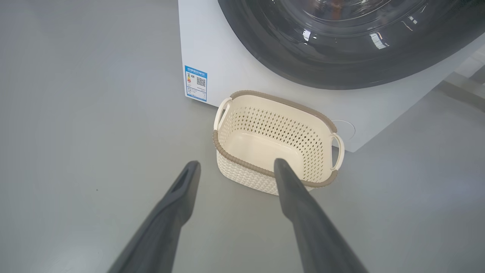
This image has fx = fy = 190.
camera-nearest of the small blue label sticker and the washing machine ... The washing machine
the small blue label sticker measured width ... 6.5 cm
